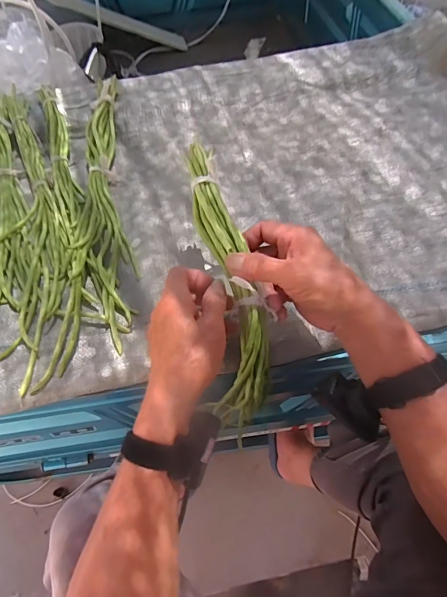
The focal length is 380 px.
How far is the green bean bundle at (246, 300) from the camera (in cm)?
39.8
